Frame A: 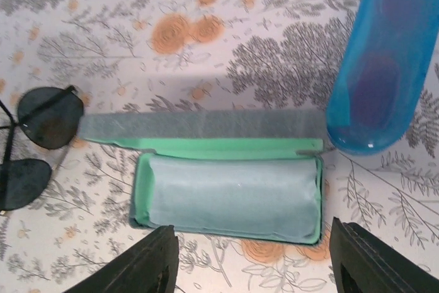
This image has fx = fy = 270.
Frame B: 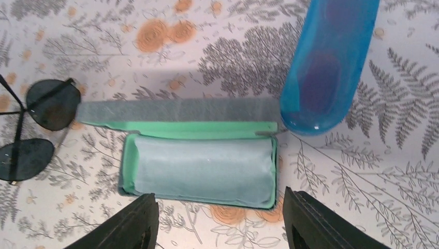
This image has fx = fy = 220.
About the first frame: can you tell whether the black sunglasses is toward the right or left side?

Left.

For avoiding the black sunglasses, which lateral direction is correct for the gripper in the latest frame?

Right.

